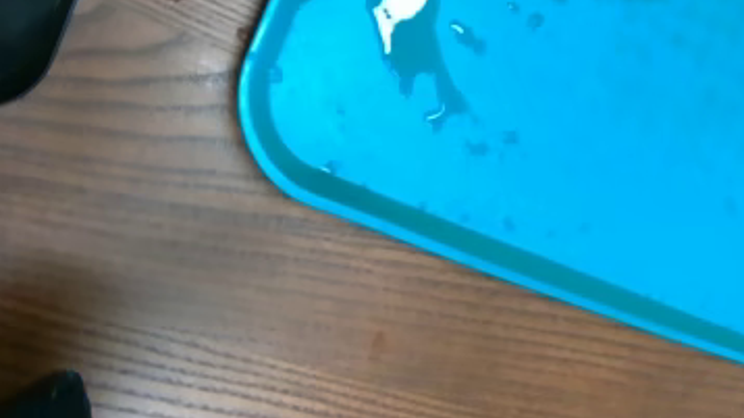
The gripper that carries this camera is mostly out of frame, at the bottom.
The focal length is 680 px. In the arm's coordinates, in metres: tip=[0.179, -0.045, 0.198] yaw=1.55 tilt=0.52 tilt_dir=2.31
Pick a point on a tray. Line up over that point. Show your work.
Tray: at (603, 61)
Where the gripper would land: (227, 198)
Offset right in the picture ≈ 0.187 m
Offset up in the picture ≈ 0.063 m
Picture right, in the arm's axes = (cos(yaw), sin(yaw)) = (cos(1.55), sin(1.55)) = (0.021, 1.000)
Picture up, in the arm's axes = (-sin(yaw), cos(yaw)) = (-1.000, 0.021)
Move = offset right · picture right + offset up · picture up = 0.187 · (0.021, 1.000) + 0.063 · (-1.000, 0.021) = (-0.059, 0.188) m
New position = tip + move = (0.179, -0.045) + (-0.059, 0.188) = (0.120, 0.143) m
Length of the move = √((-0.059)² + 0.188²) = 0.197 m
Lined up before the move (within 0.02 m)? 0.197 ≥ 0.02, so no
